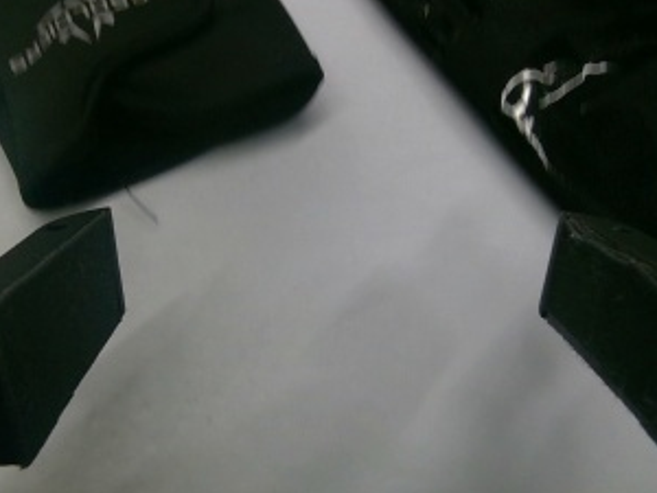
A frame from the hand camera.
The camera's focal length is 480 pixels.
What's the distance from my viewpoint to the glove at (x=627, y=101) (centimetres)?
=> 14.7 cm
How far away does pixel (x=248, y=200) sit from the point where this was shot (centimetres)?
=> 13.1 cm
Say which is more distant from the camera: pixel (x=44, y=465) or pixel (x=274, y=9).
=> Pixel (x=274, y=9)
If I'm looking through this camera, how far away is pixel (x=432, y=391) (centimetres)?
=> 11.4 cm
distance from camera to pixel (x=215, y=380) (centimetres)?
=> 11.1 cm
